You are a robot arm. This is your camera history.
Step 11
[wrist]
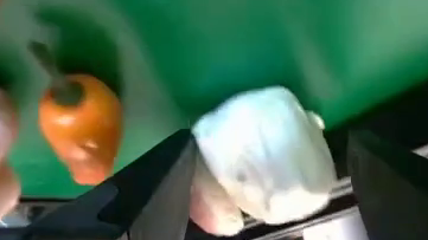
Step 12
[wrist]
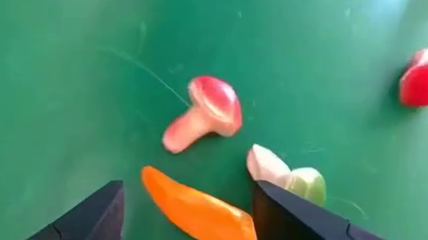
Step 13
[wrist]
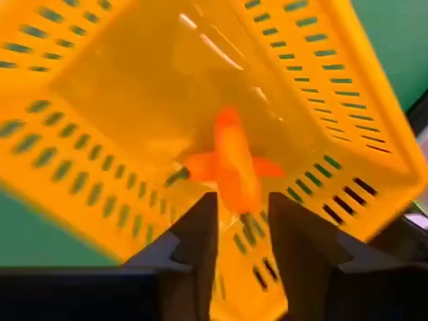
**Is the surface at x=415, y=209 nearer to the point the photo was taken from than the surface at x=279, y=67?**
no

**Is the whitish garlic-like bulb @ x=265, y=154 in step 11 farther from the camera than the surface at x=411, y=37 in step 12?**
no

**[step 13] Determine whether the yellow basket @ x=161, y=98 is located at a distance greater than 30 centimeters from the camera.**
no

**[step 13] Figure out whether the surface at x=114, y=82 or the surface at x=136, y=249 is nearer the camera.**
surface at x=136, y=249

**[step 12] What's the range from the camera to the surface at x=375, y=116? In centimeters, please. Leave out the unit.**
18

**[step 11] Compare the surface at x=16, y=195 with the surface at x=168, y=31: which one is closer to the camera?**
surface at x=168, y=31

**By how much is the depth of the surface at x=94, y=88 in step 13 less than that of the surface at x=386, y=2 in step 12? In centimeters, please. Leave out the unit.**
9

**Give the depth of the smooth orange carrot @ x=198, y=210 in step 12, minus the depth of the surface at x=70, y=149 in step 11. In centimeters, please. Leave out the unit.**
5

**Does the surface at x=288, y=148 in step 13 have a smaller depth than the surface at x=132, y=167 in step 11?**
no

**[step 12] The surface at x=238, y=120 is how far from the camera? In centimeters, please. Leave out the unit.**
15

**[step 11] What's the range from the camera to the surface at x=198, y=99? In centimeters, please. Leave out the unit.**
10

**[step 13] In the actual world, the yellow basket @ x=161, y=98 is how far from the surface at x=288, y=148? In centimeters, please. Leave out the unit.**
7

